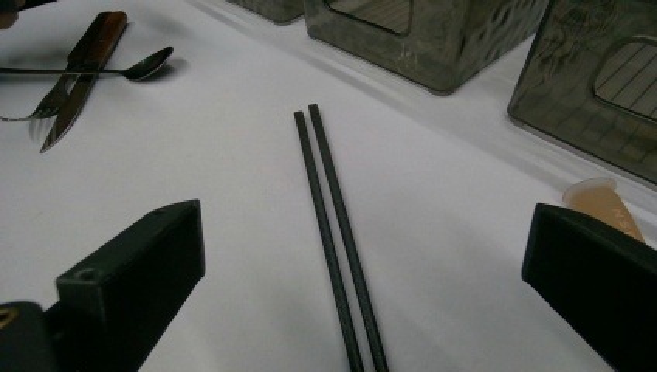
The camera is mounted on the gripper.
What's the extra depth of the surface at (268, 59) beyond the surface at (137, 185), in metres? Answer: 0.080 m
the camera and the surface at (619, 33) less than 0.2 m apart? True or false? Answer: True
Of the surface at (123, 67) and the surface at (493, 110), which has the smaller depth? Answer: The surface at (493, 110)
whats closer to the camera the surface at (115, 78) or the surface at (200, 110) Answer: The surface at (200, 110)
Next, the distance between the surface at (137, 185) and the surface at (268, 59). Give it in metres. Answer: 0.148 m
